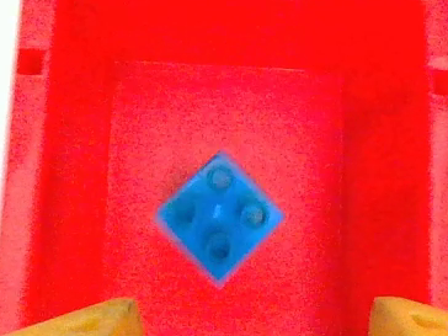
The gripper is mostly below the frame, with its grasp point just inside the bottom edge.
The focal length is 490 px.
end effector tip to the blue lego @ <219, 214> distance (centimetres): 6.6
